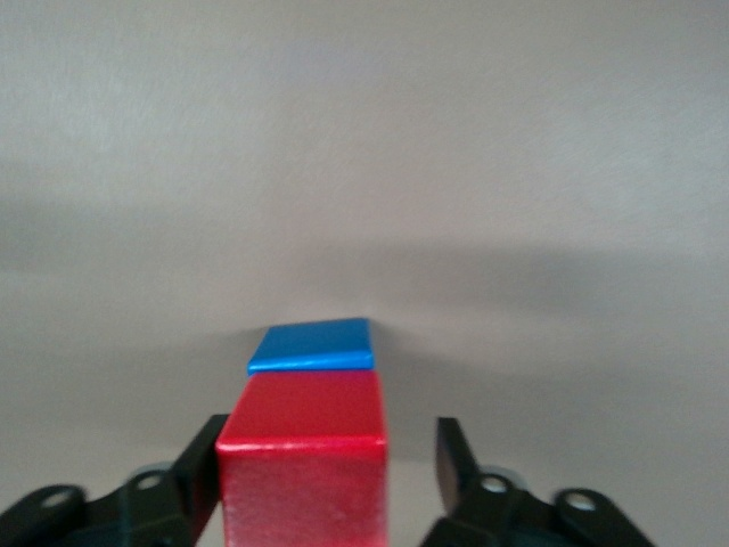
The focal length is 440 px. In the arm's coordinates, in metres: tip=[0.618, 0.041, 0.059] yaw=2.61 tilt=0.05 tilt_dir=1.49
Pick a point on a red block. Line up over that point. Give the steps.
Red block: at (302, 456)
Going straight down, the gripper lands at: (338, 435)
Offset right in the picture ≈ -0.008 m
Offset up in the picture ≈ 0.016 m, ignoring height (the point only appears below the landing spot because of the viewpoint)
Picture right, in the arm's axes = (cos(yaw), sin(yaw)) = (cos(2.61), sin(2.61)) = (-0.862, 0.507)
Picture up, in the arm's axes = (-sin(yaw), cos(yaw)) = (-0.507, -0.862)
Move = offset right * picture right + offset up * picture up = -0.008 * (-0.862, 0.507) + 0.016 * (-0.507, -0.862) = (-0.001, -0.018) m
Goal = tip + move = (0.618, 0.041) + (-0.001, -0.018) = (0.617, 0.023) m
Distance to move = sqrt((-0.001)^2 + (-0.018)^2) = 0.018 m
Lined up before the move (within 0.02 m)? 0.018 < 0.02, so yes
